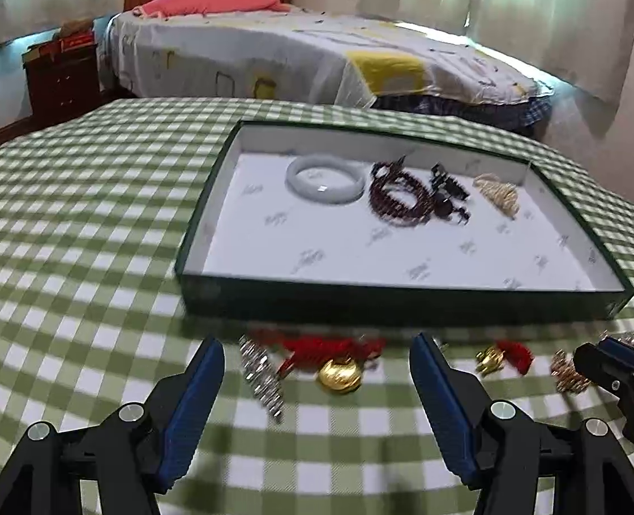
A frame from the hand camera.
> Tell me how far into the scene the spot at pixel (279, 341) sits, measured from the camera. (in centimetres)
17.0 centimetres
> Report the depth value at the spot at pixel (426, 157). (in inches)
13.3 inches
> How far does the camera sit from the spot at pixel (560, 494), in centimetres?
5.3 centimetres
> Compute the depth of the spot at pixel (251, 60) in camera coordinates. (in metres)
0.696 metres
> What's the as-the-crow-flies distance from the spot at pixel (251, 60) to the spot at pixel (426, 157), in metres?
0.564 metres
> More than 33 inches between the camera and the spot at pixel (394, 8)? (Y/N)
Y
